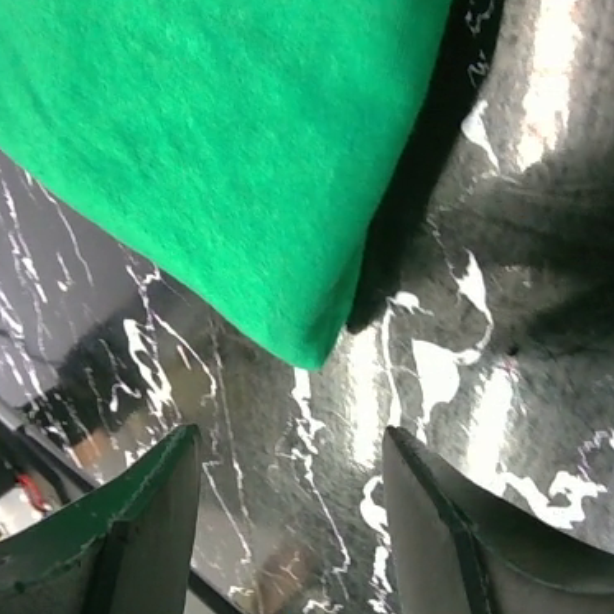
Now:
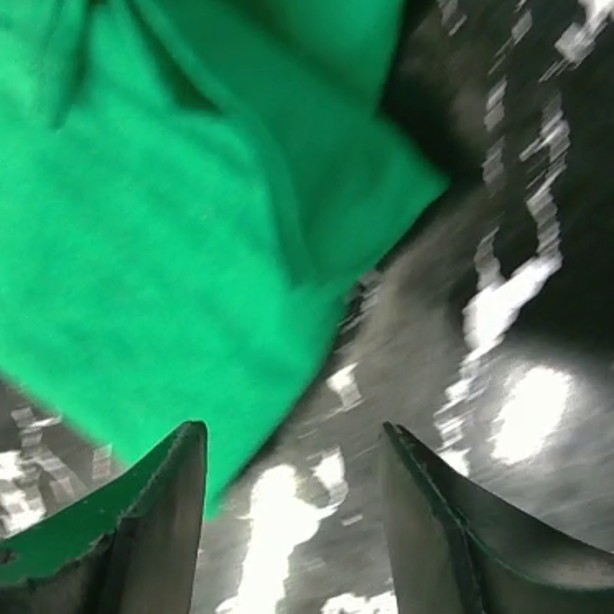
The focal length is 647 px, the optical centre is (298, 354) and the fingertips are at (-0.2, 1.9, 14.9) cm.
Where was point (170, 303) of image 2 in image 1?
[216, 57]
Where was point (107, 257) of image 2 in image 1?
[137, 10]
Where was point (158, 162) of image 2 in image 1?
out of view
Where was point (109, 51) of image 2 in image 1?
out of view
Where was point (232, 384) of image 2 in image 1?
[302, 157]
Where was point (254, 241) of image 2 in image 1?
out of view
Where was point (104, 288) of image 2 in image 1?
[144, 58]
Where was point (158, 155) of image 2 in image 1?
out of view
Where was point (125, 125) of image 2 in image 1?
out of view
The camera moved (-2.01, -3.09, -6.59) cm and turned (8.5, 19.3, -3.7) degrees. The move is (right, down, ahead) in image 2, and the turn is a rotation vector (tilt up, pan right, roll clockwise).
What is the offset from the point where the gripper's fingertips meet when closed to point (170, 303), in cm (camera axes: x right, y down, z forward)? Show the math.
Same point in image 1: (216, 57)
Lens distortion: small
Corrected for the turn = (216, 57) rotated by (-8.5, -19.3, 3.7) degrees = (5, 132)
Disparity in y = 132 - 303 = -171 px
Pixels from centre = 132 - 354 = -222 px
Depth = (focal length * move down - pixels from centre * move ahead) / disparity = (647 * (-3.09) - (-222) * (-6.59)) / (-171) = (-1999.23 - 1462.98) / (-171) = -3462.21 / (-171) = 20.2 cm
Right of the camera = (x - centre x) * depth / focal length = (170 - 298) * 20.2 / 647 = -4.0 cm
Down from the camera = (y - centre y) * depth / focal length = (303 - 354) * 20.2 / 647 = -1.6 cm
Offset = (right, down, depth) - fingertips = (-4.0, -1.6, 20.2) - (-0.2, 1.9, 14.9) = (-3.8, -3.5, 5.3) cm
Between the fingers? no
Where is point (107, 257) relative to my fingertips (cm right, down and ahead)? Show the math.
Same point in image 1: (137, 10)
Lens distortion: small
Corrected for the turn = (137, 10) rotated by (-8.5, -19.3, 3.7) degrees = (-81, 69)
Disparity in x = -81 - 107 = -188 px
Pixels from centre = -81 - 298 = -379 px
Depth = (focal length * move right - pixels from centre * move ahead) / disparity = (647 * (-2.01) - (-379) * (-6.59)) / (-188) = (-1300.47 - 2497.61) / (-188) = -3798.08 / (-188) = 20.2 cm
Right of the camera = (x - centre x) * depth / focal length = (107 - 298) * 20.2 / 647 = -6.0 cm
Down from the camera = (y - centre y) * depth / focal length = (257 - 354) * 20.2 / 647 = -3.0 cm
Offset = (right, down, depth) - fingertips = (-6.0, -3.0, 20.2) - (-0.2, 1.9, 14.9) = (-5.8, -4.9, 5.3) cm
Between the fingers? no
